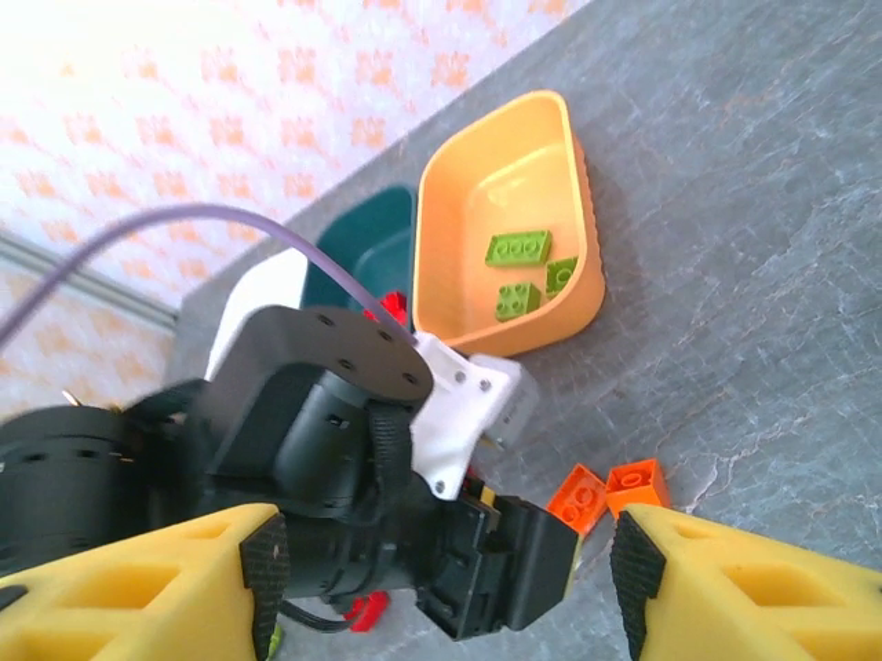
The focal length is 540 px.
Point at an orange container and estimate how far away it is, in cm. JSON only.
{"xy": [510, 172], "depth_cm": 56.2}
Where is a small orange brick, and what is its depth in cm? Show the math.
Pixel: (636, 482)
Edge pixels: (606, 494), (664, 481)
Apparent span = √((664 - 606)² + (494 - 481)²) = 59 px
Actual span ≈ 3.7 cm
Depth = focal length · actual span / apparent span = 540 · 3.7 / 59 = 33.9 cm
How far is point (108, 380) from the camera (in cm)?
90.5
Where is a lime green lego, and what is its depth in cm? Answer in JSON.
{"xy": [518, 248], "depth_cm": 50.0}
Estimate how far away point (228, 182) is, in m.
0.794
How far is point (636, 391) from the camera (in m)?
0.387
